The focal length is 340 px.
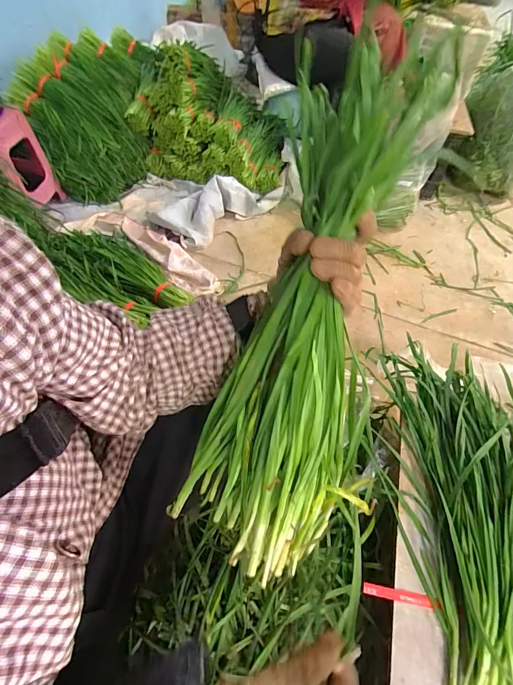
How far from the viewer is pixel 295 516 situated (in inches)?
11.19

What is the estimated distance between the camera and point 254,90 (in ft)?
6.856

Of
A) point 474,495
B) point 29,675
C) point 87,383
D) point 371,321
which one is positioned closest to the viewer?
point 29,675

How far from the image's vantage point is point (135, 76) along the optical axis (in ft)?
4.807

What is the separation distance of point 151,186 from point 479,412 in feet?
4.654

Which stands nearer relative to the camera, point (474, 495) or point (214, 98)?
point (474, 495)

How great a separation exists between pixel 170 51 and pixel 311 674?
1660 mm

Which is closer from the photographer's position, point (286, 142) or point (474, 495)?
point (474, 495)

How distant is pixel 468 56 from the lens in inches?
74.32

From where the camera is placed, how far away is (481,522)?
0.452m

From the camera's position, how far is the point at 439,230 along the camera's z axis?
57.08 inches

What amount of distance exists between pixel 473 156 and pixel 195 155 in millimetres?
1238

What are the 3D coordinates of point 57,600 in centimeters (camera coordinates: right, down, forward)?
(-13.1, 17.0, 22.4)

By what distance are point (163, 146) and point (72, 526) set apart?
1.498 meters

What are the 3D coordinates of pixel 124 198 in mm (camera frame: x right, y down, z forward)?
(-533, -579, 1372)

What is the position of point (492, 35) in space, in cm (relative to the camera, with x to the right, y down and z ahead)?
(122.0, -159.0, 176.5)

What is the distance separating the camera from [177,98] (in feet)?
4.302

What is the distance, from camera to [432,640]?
16.75 inches

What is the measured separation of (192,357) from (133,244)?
98.7 cm

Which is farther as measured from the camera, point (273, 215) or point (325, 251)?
point (273, 215)

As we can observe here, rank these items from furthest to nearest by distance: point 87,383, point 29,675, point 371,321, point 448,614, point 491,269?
point 491,269, point 371,321, point 448,614, point 87,383, point 29,675

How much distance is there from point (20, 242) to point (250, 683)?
0.388m

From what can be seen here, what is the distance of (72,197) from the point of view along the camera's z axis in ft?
4.424
